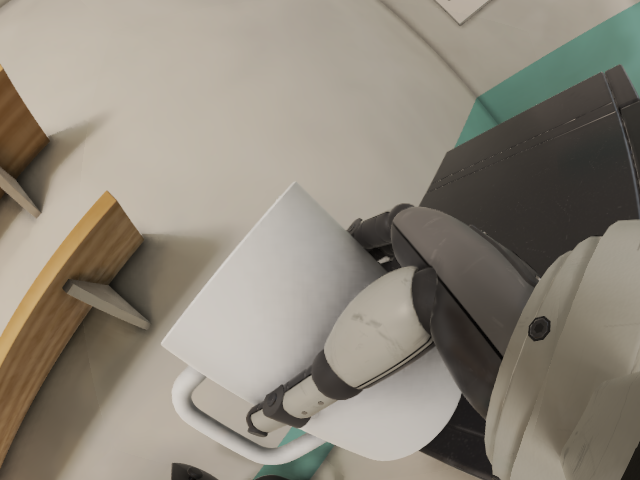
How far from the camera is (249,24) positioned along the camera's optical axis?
0.69 metres

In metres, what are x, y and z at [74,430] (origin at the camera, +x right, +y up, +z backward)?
(-0.472, -0.366, -0.377)

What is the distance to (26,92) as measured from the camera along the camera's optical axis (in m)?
0.42

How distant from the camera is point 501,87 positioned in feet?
3.20

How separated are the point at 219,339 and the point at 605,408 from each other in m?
0.10

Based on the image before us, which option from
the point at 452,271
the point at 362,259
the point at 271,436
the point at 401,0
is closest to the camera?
the point at 452,271

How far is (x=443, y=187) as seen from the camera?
17.05 inches

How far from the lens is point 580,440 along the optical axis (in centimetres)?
1.8

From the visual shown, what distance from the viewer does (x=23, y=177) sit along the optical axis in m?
0.41

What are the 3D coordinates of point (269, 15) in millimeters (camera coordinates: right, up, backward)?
(-147, 655, -726)

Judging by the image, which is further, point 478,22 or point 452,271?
point 478,22

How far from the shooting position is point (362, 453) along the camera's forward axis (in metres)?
0.13

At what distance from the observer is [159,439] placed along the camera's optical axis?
1.473 feet

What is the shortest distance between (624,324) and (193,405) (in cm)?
17.2

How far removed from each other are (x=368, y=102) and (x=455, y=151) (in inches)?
16.00

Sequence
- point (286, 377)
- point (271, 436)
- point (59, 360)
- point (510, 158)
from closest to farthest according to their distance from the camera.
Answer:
1. point (286, 377)
2. point (510, 158)
3. point (59, 360)
4. point (271, 436)

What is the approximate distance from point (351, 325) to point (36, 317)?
1.251 feet

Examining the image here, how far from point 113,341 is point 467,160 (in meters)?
0.68

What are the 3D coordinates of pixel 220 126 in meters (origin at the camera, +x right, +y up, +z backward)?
(-0.216, 0.246, -0.614)

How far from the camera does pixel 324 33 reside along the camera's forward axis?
0.80 meters

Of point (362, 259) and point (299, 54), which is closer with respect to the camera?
point (362, 259)

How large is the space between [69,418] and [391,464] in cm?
61.3

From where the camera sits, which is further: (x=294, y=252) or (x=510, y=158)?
(x=510, y=158)
